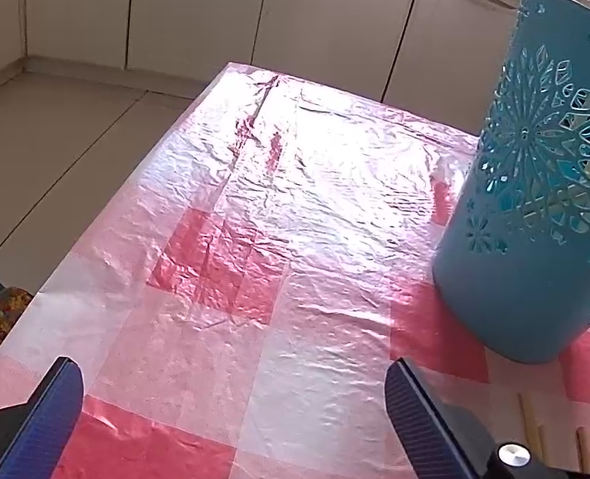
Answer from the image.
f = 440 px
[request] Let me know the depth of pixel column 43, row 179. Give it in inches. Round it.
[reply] In this image, the depth of pixel column 43, row 179 is roughly 34 inches.
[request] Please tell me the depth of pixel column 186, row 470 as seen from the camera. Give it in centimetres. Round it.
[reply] The camera is separated from pixel column 186, row 470 by 13 centimetres.
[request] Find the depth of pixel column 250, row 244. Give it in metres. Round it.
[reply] The z-distance from the camera to pixel column 250, row 244 is 0.21 metres.
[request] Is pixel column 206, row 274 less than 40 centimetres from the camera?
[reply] yes
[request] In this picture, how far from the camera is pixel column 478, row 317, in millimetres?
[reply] Pixel column 478, row 317 has a depth from the camera of 206 millimetres.
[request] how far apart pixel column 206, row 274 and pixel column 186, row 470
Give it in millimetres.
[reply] The straight-line distance between pixel column 206, row 274 and pixel column 186, row 470 is 89 millimetres.
